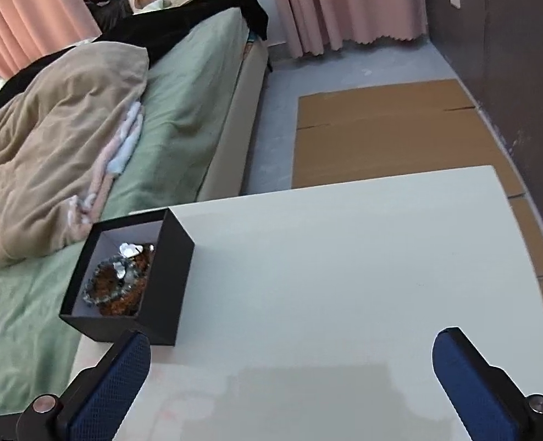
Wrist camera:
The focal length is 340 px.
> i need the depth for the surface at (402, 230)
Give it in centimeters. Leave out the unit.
28.5
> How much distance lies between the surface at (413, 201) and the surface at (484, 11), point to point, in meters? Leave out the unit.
0.922
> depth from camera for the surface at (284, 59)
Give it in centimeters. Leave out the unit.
159.9
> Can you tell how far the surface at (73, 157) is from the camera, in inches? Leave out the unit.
20.3
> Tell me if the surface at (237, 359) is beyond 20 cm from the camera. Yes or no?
Yes
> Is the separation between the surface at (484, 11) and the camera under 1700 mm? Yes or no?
Yes
